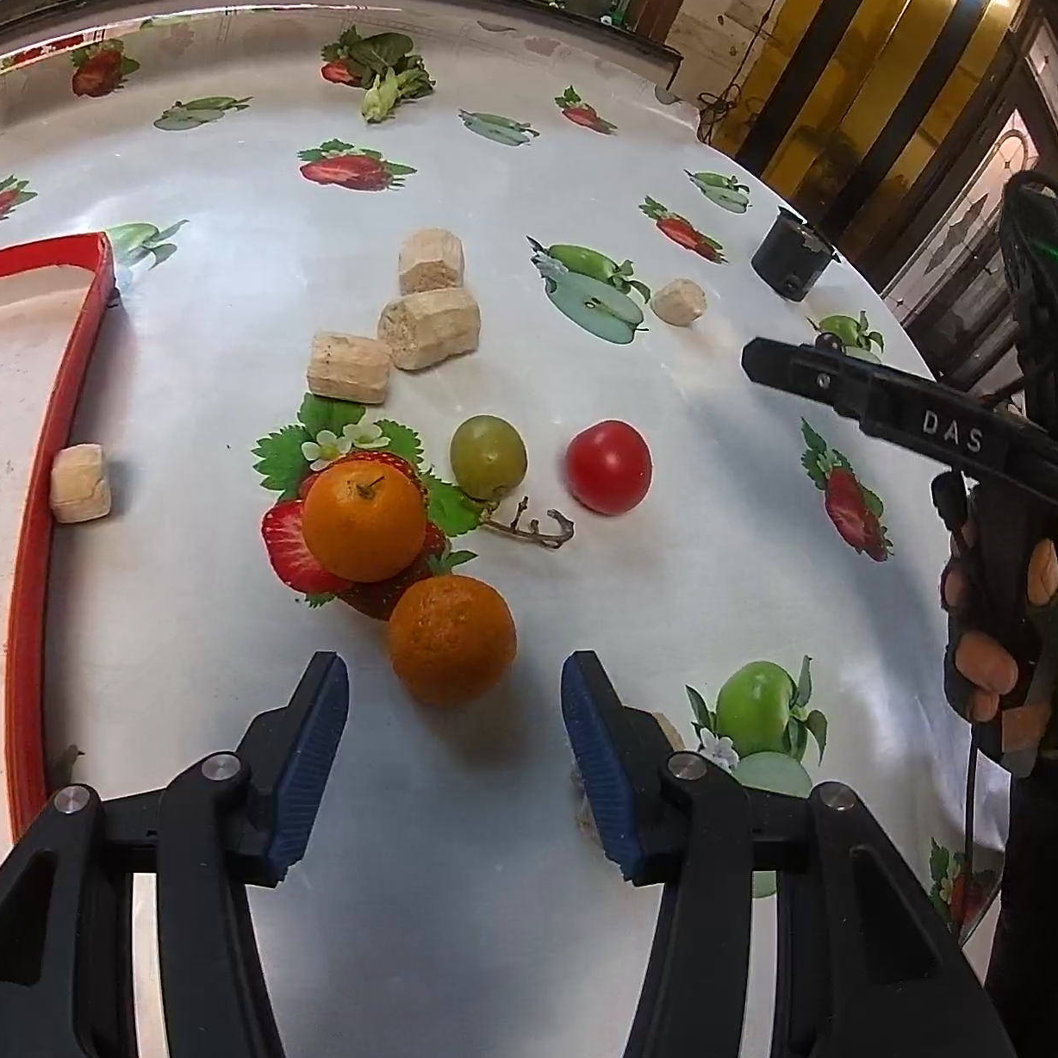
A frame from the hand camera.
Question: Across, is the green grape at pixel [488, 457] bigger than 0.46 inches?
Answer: Yep

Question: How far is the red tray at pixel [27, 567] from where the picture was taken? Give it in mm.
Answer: 109

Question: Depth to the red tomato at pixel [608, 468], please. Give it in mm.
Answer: 175

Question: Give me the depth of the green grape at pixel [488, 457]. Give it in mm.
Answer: 169

